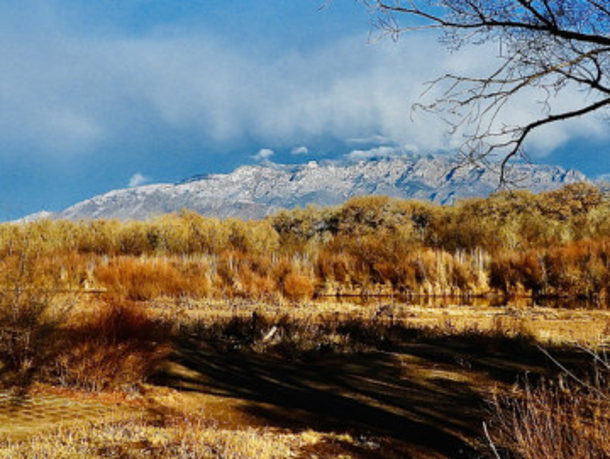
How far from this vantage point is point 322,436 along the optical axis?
373 inches

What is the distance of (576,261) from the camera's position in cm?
2326

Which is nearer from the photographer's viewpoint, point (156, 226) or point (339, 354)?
point (339, 354)

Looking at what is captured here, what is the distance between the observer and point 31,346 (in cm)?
1083

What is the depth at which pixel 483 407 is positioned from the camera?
11061 mm

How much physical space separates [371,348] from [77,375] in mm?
6488

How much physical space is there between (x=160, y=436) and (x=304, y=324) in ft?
29.2

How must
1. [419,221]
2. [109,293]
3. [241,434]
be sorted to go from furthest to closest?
1. [419,221]
2. [109,293]
3. [241,434]

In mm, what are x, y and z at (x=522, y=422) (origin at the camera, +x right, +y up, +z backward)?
(2156, -1912, -7908)

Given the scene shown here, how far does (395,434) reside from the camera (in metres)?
9.79

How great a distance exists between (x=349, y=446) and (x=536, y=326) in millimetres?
9180

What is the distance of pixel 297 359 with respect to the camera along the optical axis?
14.3 m

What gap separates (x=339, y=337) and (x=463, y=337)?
103 inches

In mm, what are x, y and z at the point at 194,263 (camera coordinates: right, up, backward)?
(-3902, -1123, -25458)

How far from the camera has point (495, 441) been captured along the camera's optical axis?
9.21m

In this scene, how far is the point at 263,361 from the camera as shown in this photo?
13928 mm

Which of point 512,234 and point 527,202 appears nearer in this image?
point 512,234

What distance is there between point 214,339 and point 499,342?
5.80 meters

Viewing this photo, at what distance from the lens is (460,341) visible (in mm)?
15982

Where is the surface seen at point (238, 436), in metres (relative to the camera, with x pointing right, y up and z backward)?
(-0.83, -2.43, -9.00)

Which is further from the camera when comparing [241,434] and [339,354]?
[339,354]

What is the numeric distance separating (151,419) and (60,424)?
3.92ft

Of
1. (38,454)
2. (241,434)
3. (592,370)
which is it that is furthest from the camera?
(592,370)
